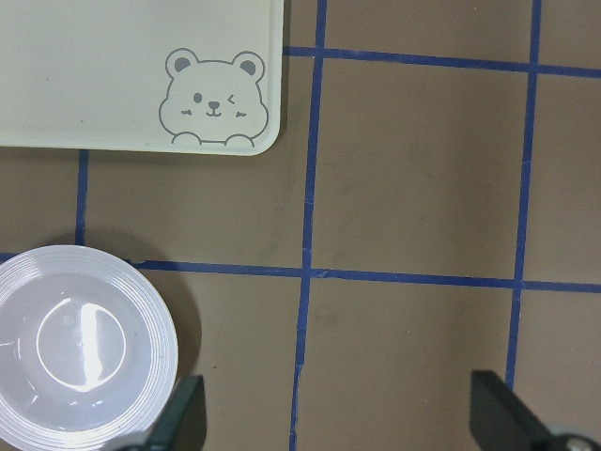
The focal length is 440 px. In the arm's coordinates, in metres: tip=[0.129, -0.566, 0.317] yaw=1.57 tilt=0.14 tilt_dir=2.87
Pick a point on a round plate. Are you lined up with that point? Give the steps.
Round plate: at (88, 340)
Spot straight below the gripper: (304, 285)
Gap right in the image ≈ -0.234 m
Gap up in the image ≈ -0.055 m
Image right, in the arm's axes = (cos(yaw), sin(yaw)) = (cos(1.57), sin(1.57)) = (0.001, 1.000)
Image up, in the arm's axes = (-sin(yaw), cos(yaw)) = (-1.000, 0.001)
Move = gap right × image right + gap up × image up = -0.234 × (0.001, 1.000) + (-0.055) × (-1.000, 0.001) = (0.055, -0.234) m
Goal = tip + move = (0.129, -0.566) + (0.055, -0.234) = (0.184, -0.800) m
Length of the move = √(0.055² + (-0.234)²) = 0.240 m
Lined up (within 0.02 m)? 0.240 ≥ 0.02, so no
